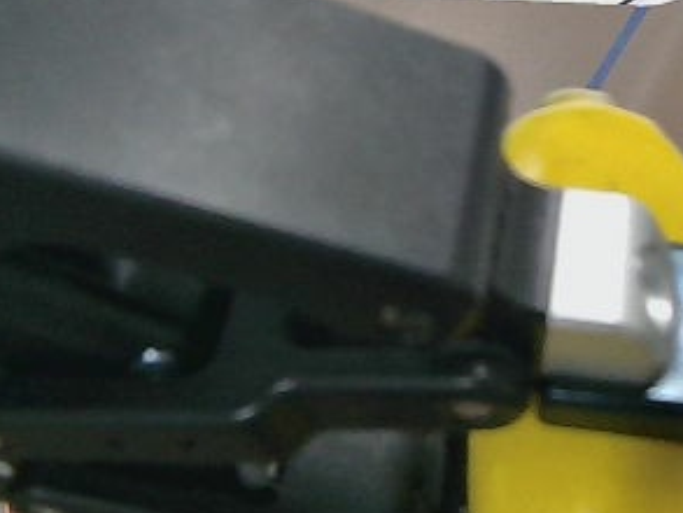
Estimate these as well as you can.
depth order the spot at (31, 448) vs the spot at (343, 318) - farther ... the spot at (31, 448)
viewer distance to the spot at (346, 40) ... 0.11 metres
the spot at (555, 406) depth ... 0.13 metres
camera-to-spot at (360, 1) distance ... 0.87 metres
